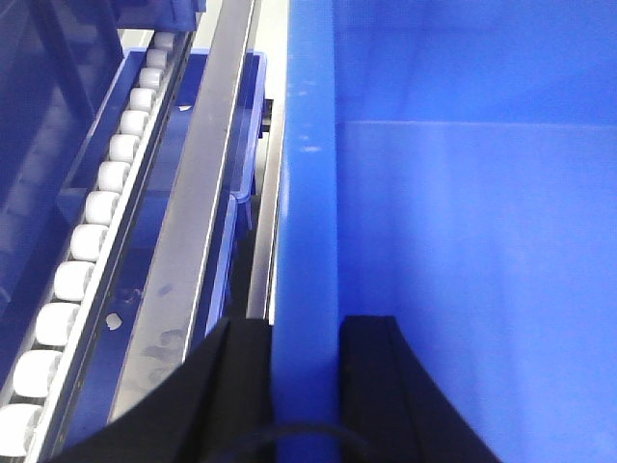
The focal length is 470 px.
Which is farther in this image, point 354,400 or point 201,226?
point 201,226

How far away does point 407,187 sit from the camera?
0.304m

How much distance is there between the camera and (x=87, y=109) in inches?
17.72

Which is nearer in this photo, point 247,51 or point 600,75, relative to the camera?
point 600,75

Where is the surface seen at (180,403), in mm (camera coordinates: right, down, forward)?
(-19, 31, 77)

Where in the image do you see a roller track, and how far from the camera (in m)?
(97, 212), 0.382 m

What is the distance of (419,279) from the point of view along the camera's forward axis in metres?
0.269

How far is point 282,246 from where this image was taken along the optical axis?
112 mm

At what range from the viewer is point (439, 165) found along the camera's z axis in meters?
0.305

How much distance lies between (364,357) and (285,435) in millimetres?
20

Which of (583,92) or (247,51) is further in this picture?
(247,51)

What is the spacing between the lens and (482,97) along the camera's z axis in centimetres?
28.4

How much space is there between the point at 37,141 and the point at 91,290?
0.458 ft

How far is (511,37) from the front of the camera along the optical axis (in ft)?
0.913

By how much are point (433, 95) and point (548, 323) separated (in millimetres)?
147

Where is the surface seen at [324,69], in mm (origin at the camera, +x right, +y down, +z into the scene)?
(8, -41, 139)

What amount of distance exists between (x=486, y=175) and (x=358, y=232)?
0.285ft

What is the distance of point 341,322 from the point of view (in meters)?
0.104
